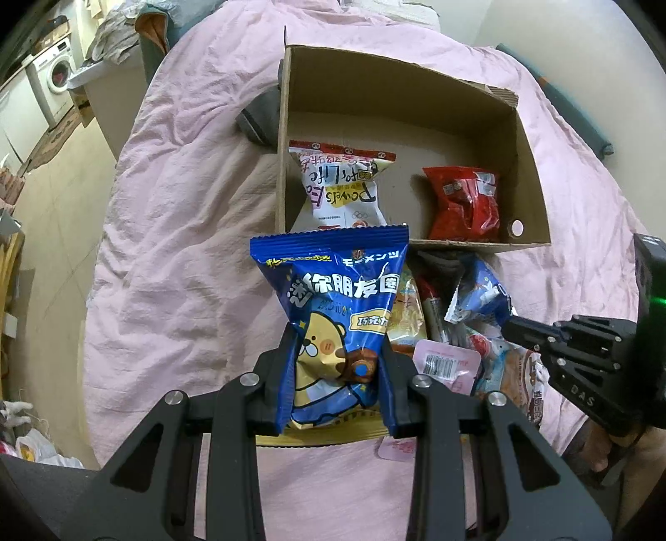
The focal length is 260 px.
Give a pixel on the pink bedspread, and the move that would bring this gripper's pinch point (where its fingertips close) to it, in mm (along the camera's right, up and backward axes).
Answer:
(175, 232), offset (-157, 69, -87)

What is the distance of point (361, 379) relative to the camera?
0.093m

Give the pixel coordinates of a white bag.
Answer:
[339, 187]

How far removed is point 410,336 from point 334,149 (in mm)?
178

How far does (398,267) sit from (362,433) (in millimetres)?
75

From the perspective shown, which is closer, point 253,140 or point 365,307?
point 365,307

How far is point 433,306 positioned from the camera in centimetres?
21.2

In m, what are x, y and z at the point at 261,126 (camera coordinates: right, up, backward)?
(-0.091, 0.176, -0.276)

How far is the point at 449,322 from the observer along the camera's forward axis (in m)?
0.202

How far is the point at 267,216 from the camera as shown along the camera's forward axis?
9.74 inches

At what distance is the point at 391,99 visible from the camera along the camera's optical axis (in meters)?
0.243

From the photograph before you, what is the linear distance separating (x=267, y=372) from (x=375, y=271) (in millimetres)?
59

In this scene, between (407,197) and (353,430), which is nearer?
(353,430)

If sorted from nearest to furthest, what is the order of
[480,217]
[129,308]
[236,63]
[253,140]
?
1. [129,308]
2. [480,217]
3. [253,140]
4. [236,63]

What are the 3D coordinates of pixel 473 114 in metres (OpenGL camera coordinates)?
(0.178, 0.197, -0.250)

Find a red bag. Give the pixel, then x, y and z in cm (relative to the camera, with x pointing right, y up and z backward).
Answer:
(462, 204), at (14.3, 7.0, -25.5)

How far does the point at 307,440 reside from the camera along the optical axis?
0.093 m

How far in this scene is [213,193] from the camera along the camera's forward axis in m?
0.248

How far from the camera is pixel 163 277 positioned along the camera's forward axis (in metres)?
0.191

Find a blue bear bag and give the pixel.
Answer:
[333,300]

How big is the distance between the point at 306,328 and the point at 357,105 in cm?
26.8

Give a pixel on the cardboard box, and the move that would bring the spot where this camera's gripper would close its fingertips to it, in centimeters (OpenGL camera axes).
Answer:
(529, 166), offset (23.1, 15.5, -9.1)
